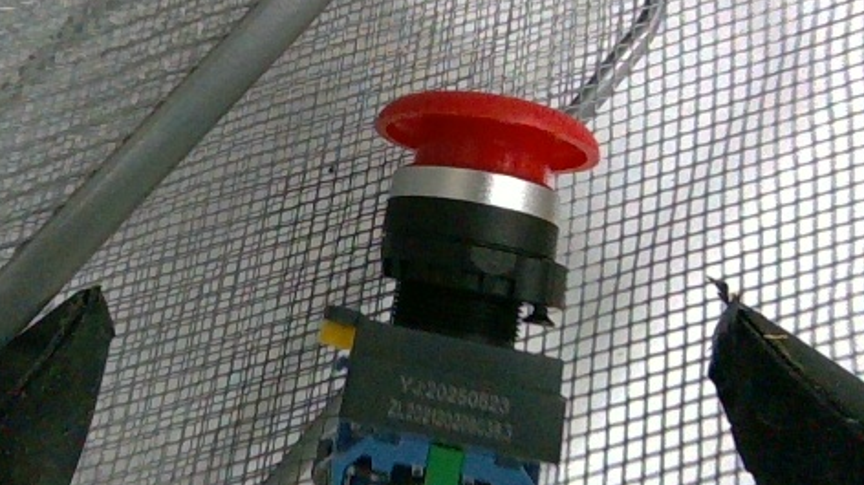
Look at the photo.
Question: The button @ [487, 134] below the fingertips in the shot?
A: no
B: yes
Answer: A: no

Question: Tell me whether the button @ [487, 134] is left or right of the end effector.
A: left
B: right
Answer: B: right

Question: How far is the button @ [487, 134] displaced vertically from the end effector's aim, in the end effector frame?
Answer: Up: 1.5 centimetres.

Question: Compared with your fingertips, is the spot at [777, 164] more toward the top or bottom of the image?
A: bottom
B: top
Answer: B: top

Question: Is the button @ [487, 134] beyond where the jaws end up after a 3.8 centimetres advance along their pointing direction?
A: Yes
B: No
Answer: B: No

